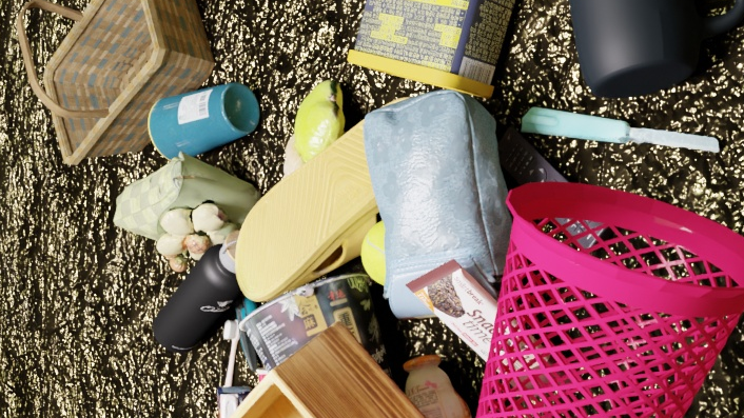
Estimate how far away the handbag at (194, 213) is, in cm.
112.0
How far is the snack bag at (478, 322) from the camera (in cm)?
79.5
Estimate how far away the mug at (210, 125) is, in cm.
111.6
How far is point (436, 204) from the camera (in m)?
0.770
